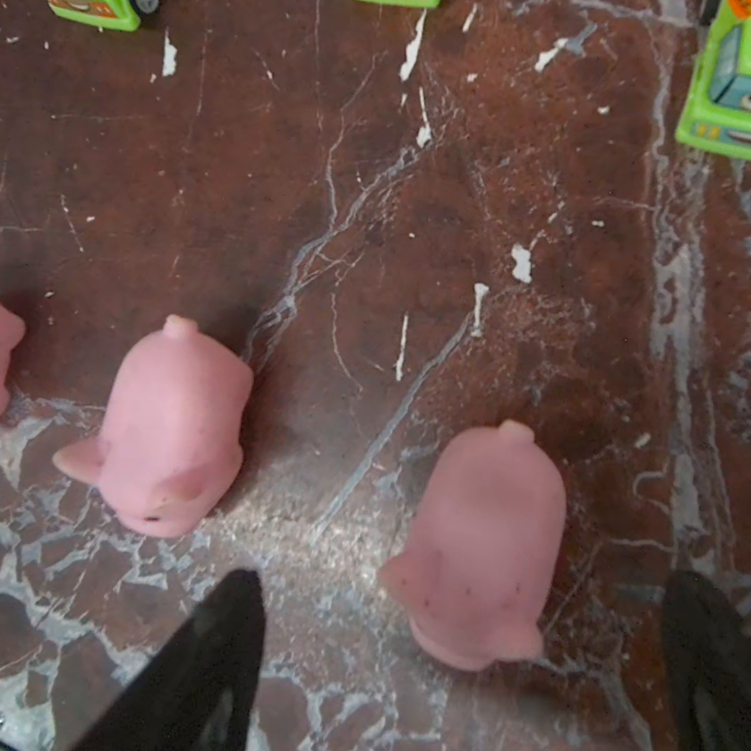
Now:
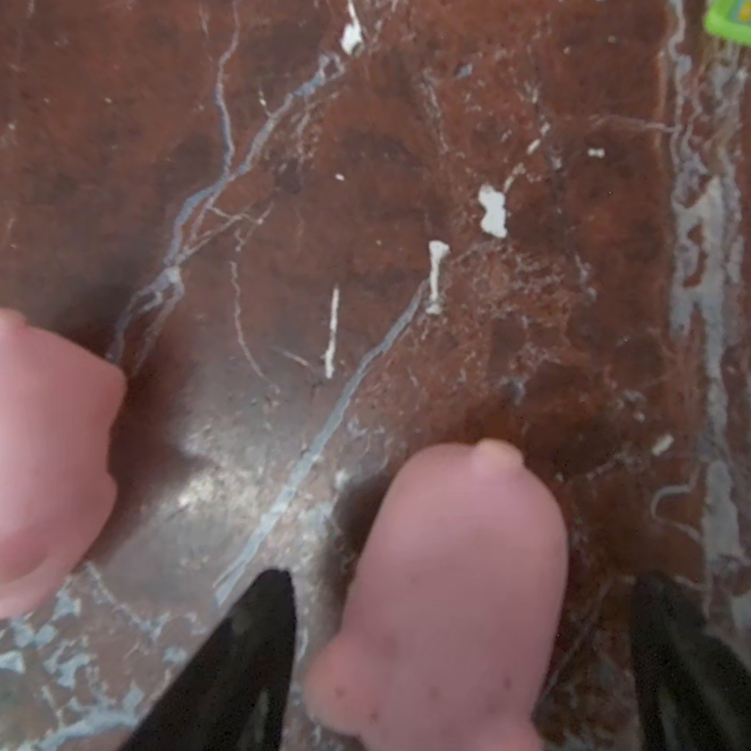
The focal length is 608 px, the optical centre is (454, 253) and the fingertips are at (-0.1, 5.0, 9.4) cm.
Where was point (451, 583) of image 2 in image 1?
[481, 515]
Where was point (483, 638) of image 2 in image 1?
[502, 556]
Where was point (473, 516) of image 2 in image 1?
[497, 467]
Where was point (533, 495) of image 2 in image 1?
[540, 460]
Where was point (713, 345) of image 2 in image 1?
[682, 368]
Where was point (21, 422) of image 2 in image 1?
[193, 395]
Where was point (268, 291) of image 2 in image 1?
[356, 315]
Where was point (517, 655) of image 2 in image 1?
[526, 571]
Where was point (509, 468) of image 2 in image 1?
[524, 440]
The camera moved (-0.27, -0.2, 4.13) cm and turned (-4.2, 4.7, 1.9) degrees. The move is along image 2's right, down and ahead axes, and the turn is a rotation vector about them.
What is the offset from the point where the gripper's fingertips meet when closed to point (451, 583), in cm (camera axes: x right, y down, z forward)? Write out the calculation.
In image 1: (481, 515)
Lens distortion: small
With the camera's turn undone = (481, 515) rotated by (4.2, -4.7, -1.9) degrees = (439, 463)
Disparity in y = 463 - 583 = -120 px
Pixels from centre = 463 - 253 = 210 px
Depth = (focal length · move down - pixels from centre · move ahead) / disparity = (608 · (-0.2) - 210 · 4.13) / (-120) = (-121.6 - 867.3) / (-120) = -988.9 / (-120) = 8.2 cm
Right of the camera ≈ 0.0 cm
Down from the camera ≈ 4.2 cm
From the fingertips = (right, down, depth) - fingertips = (0.0, 4.2, 8.2) - (-0.1, 5.0, 9.4) = (0.1, -0.8, -1.2) cm
Between the fingers? maybe
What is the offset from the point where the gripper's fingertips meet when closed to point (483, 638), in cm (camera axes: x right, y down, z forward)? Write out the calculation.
In image 1: (502, 556)
Lens distortion: small
With the camera's turn undone = (502, 556) rotated by (4.2, -4.7, -1.9) degrees = (460, 500)
Disparity in y = 500 - 638 = -138 px
Pixels from centre = 500 - 253 = 247 px
Depth = (focal length · move down - pixels from centre · move ahead) / disparity = (608 · (-0.2) - 247 · 4.13) / (-138) = (-121.6 - 1020.11) / (-138) = -1141.71 / (-138) = 8.3 cm
Right of the camera ≈ 0.4 cm
Down from the camera ≈ 4.9 cm
From the fingertips = (right, down, depth) - fingertips = (0.4, 4.9, 8.3) - (-0.1, 5.0, 9.4) = (0.5, -0.1, -1.1) cm
Between the fingers? yes
